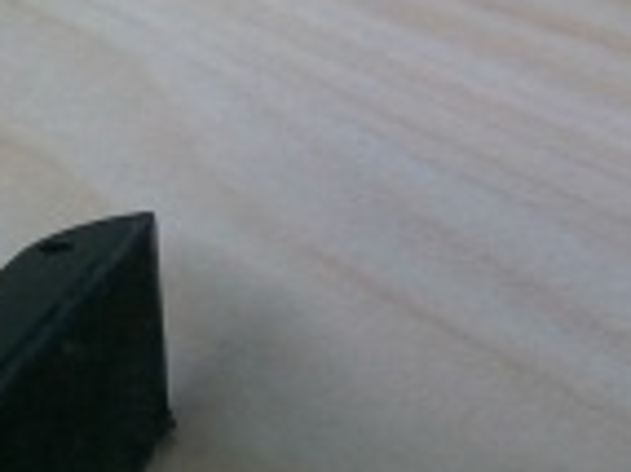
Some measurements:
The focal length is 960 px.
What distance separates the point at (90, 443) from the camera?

approx. 7.8 centimeters

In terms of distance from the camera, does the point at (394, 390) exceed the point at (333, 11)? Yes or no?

no

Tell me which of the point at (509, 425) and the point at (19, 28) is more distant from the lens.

the point at (19, 28)

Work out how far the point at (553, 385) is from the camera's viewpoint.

approx. 10.1 centimeters

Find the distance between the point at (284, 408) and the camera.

approx. 10.4 centimeters

